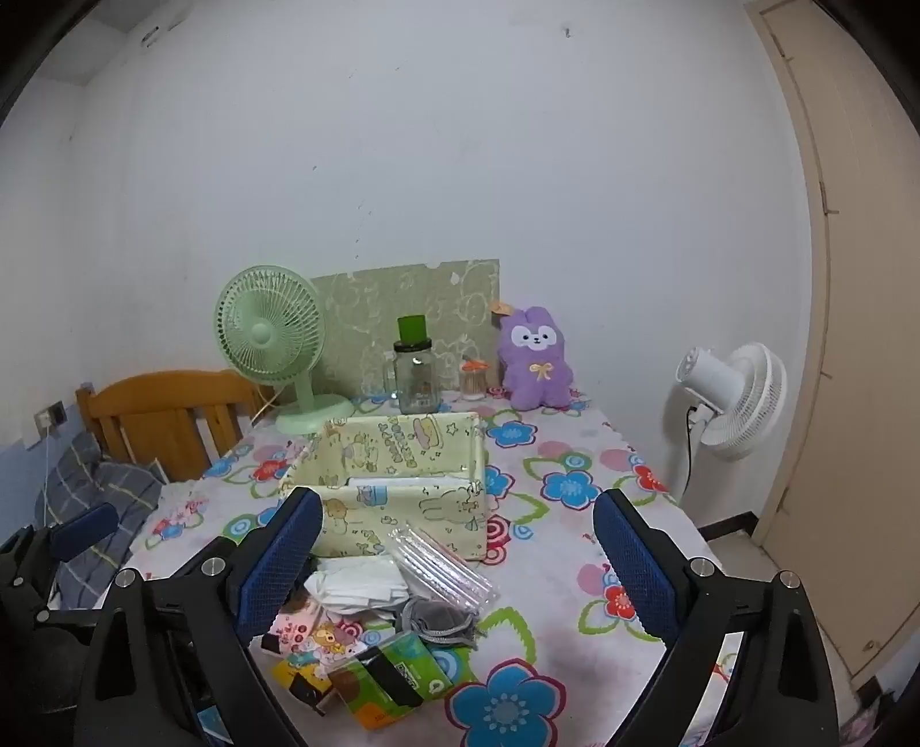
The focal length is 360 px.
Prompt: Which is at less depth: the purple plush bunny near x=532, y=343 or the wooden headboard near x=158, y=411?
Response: The purple plush bunny.

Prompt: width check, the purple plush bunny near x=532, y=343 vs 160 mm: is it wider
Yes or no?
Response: No

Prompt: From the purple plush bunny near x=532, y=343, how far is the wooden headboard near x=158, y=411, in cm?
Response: 103.6 cm or so.

